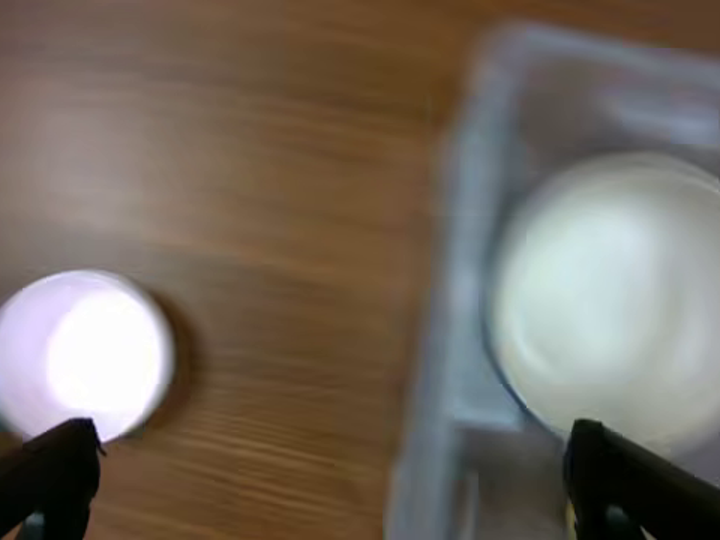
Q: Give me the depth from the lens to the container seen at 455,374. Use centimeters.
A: approx. 40.4 cm
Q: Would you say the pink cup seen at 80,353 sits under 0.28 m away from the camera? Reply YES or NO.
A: NO
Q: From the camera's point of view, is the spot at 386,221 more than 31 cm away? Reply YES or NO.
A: YES
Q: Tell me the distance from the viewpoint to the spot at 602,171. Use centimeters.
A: approx. 36.5 cm
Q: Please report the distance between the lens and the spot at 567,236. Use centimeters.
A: approx. 38.3 cm
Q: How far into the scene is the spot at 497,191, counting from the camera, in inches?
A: approx. 16.3 in
